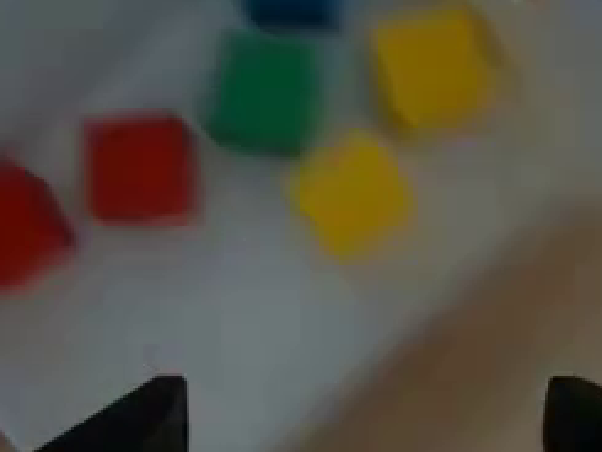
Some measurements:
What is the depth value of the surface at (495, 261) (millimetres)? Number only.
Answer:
263
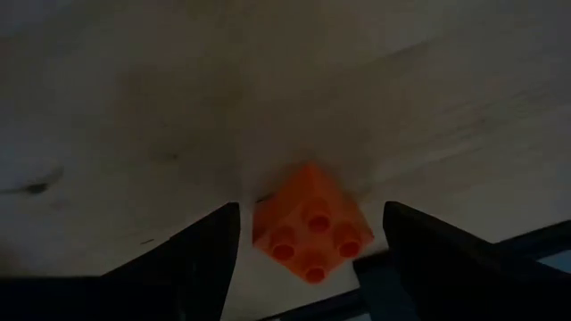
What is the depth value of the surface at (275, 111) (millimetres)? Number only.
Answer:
101
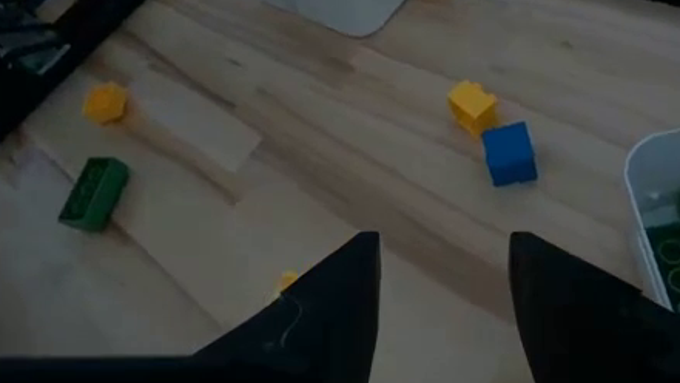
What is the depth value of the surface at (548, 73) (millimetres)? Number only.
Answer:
364
